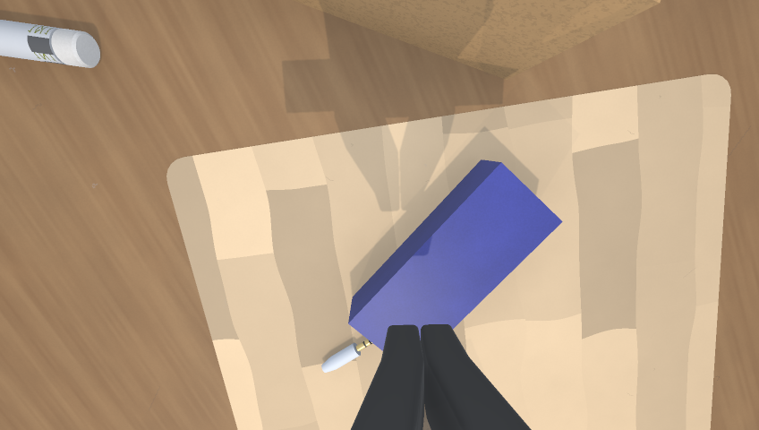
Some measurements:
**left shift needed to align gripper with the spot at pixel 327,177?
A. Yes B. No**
A

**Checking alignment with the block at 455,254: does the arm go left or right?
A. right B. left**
A

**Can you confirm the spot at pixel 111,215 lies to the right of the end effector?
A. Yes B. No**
B

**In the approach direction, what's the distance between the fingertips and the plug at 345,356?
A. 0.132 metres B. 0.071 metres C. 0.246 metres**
B

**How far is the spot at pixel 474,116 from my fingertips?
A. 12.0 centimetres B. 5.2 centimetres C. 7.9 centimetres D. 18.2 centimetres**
A

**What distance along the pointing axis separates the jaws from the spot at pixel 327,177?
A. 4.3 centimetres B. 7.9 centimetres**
B

